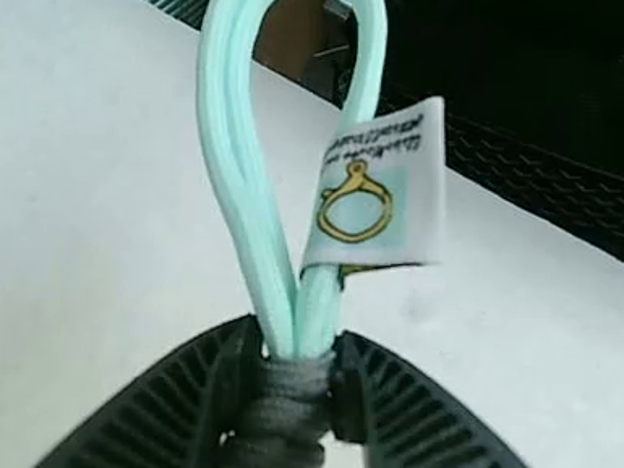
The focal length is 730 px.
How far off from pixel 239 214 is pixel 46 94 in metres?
0.356

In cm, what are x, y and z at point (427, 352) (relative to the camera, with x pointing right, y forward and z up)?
(6.0, 37.9, -6.2)

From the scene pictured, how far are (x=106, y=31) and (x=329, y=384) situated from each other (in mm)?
418

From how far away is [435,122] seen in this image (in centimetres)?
12.4

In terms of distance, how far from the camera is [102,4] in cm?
50.2

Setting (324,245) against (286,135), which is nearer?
(324,245)

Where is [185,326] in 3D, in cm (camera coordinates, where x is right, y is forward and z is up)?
(-6.3, 36.9, -4.6)

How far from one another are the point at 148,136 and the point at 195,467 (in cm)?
36.4

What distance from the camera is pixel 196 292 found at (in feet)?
1.252

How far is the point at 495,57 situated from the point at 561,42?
0.062 meters

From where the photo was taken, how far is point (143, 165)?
426 mm

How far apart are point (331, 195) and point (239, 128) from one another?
0.024 metres

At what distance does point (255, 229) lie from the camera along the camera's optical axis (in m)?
0.132

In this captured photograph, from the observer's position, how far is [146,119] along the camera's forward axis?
449 millimetres

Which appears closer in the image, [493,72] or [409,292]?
[409,292]

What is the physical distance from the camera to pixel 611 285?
0.425 metres

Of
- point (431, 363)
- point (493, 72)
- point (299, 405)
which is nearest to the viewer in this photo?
point (299, 405)

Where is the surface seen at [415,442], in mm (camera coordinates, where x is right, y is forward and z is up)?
(14, 101, -29)

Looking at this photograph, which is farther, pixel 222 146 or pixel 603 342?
pixel 603 342

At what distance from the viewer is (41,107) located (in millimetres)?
440

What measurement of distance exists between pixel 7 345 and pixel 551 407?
0.269m

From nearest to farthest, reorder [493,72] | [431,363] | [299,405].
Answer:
[299,405] → [431,363] → [493,72]

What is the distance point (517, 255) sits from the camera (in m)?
0.428
